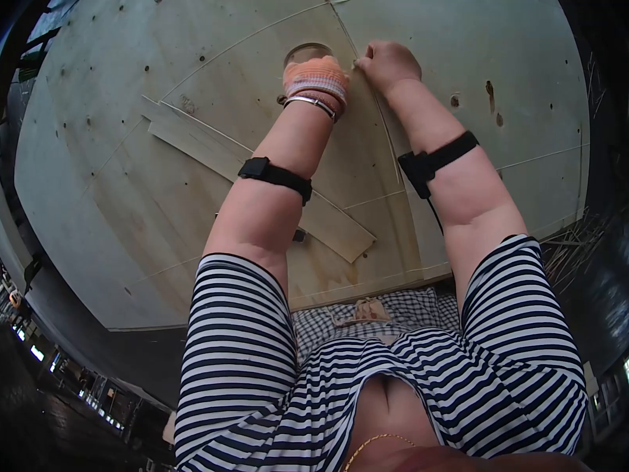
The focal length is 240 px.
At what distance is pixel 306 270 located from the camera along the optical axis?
1.911 feet

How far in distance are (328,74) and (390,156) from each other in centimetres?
19.4

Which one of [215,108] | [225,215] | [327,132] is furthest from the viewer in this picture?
[215,108]

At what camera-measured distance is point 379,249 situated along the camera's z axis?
522 millimetres

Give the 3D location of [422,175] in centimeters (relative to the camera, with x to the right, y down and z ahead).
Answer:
(13.9, -7.9, 28.4)

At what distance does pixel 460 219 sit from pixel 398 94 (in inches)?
6.77

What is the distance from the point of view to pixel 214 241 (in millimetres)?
235

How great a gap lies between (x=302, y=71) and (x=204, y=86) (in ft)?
0.71

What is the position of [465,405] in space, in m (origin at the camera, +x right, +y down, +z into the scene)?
(0.123, 0.136, 0.131)

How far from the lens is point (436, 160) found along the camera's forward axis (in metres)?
0.25

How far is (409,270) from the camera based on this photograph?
0.54m

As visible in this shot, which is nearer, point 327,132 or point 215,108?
point 327,132

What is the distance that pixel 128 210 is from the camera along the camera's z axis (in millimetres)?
543

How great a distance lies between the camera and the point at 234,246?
0.22m

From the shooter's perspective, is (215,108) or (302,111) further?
(215,108)

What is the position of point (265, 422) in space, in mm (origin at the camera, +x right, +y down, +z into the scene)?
(-37, 140, 140)

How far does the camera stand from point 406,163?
0.31m

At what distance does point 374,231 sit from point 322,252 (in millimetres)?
128

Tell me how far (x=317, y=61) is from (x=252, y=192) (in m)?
0.22

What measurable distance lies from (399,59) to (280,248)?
29.9 cm

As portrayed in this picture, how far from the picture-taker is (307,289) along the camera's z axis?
0.62m

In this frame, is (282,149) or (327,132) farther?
(327,132)

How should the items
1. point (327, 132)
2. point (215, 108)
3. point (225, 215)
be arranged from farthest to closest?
point (215, 108), point (327, 132), point (225, 215)
